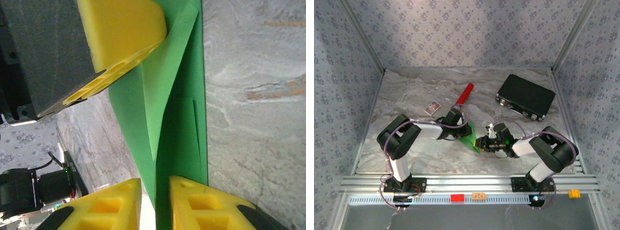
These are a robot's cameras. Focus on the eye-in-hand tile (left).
you're the gripper. is the paper at column 177, row 125 less than 2 centimetres from your fingertips?
Answer: no
